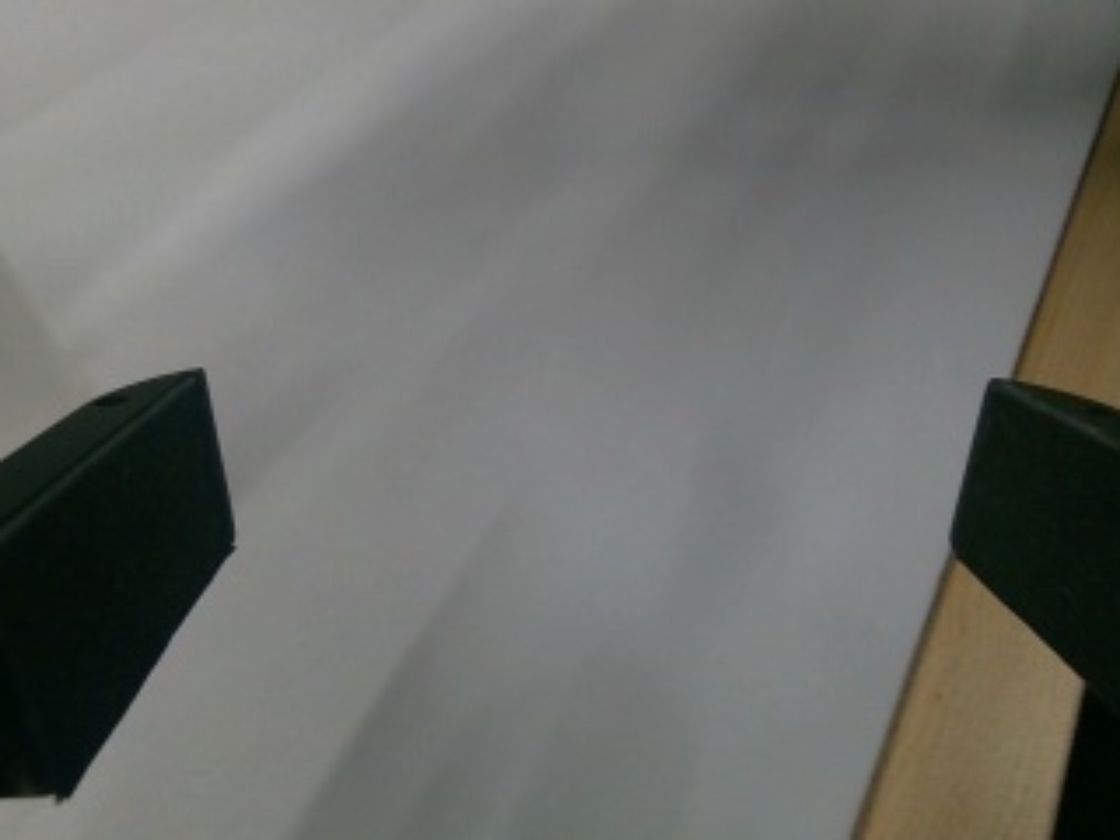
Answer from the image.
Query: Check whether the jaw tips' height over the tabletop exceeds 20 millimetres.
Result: yes
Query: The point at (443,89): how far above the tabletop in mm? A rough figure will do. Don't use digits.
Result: zero millimetres
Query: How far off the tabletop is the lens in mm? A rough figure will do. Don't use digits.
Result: one hundred thirty-six millimetres
